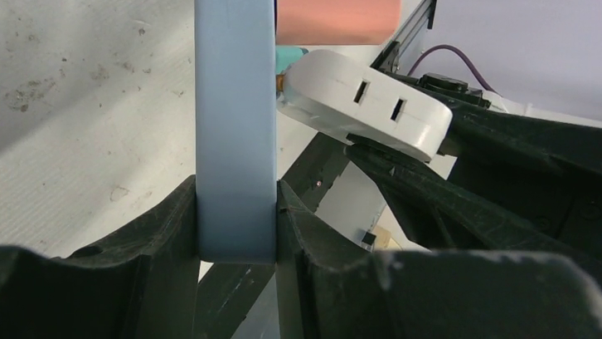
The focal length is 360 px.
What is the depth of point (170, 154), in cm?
24.2
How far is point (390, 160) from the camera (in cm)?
13.1
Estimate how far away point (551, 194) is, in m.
0.149
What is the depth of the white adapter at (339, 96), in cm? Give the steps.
Actual span ~ 5.4 cm
Endpoints: (285, 71), (439, 144)
Span in pixels = sqrt((439 - 285)**2 + (144 - 71)**2) = 170 px
Distance = focal length * actual span / span in pixels = 360 * 5.4 / 170 = 11.4 cm
